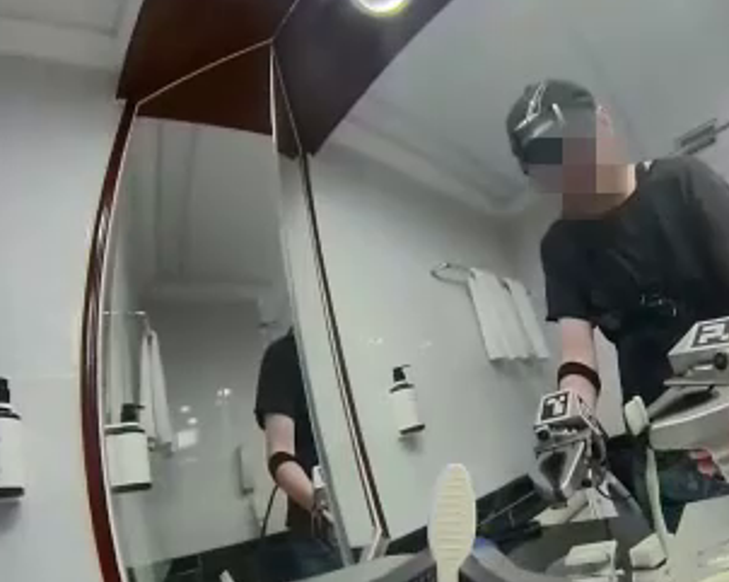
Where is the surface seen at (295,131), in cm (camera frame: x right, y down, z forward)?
(-20.7, -46.1, 107.3)

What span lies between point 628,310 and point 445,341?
23.41 inches

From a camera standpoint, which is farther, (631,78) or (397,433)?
(631,78)

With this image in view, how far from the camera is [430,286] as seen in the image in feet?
3.979

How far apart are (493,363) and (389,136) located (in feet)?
3.080

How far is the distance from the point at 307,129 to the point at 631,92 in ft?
4.300

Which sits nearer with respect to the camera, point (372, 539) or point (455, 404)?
point (372, 539)

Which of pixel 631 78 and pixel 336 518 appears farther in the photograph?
pixel 631 78

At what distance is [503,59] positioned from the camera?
1.145 m

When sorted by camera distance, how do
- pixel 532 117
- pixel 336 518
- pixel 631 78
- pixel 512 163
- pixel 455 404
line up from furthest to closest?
pixel 512 163, pixel 631 78, pixel 455 404, pixel 532 117, pixel 336 518

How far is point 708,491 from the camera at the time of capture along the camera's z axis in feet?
1.465

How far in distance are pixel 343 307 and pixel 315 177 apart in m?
0.445

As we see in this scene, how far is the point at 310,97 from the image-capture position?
0.980m

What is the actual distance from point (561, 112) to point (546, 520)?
3.788 feet

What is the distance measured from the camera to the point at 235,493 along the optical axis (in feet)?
4.888

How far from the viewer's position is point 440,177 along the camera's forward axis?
1.600 metres

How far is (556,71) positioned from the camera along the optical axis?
1180mm

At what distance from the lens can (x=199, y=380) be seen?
1705 mm

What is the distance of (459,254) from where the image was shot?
142.5cm

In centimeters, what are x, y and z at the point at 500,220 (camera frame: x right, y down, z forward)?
(69.8, -38.9, 184.1)

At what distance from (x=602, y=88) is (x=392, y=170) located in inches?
36.11

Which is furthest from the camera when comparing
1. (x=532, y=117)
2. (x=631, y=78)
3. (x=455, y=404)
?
(x=631, y=78)

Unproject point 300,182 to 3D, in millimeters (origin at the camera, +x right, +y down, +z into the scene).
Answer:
(-189, -316, 1094)
